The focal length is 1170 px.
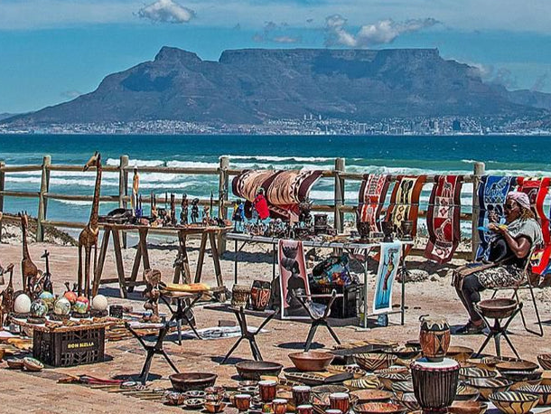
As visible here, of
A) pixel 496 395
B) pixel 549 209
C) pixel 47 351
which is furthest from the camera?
pixel 549 209

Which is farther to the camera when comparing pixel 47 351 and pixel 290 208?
pixel 290 208

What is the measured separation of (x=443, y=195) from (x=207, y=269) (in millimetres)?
4033

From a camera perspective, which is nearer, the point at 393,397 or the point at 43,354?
the point at 393,397

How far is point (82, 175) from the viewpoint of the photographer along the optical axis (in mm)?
59285

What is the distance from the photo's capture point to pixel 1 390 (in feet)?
27.1

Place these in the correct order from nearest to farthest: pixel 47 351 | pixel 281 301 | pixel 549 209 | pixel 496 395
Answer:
1. pixel 496 395
2. pixel 47 351
3. pixel 281 301
4. pixel 549 209

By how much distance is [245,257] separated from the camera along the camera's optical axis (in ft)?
56.9

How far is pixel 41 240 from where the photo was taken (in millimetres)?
18867

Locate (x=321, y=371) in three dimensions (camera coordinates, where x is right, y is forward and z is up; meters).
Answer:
(0.33, 8.72, -1.19)

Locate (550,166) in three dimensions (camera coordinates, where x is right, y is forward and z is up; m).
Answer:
(15.90, 68.07, 2.35)

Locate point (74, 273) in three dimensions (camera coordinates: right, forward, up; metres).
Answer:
(-2.64, 15.44, -0.87)

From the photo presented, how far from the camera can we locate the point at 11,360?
366 inches

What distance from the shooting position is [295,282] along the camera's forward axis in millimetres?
11121

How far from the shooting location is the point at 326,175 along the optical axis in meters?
13.8

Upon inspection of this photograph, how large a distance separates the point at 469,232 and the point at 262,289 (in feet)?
12.9

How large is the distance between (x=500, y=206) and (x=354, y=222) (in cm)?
189

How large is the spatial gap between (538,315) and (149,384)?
510 cm

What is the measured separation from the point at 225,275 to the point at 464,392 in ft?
27.3

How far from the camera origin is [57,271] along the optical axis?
1561 cm

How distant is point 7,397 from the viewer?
26.3 ft

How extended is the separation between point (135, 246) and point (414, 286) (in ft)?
12.0

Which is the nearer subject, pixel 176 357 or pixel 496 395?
pixel 496 395
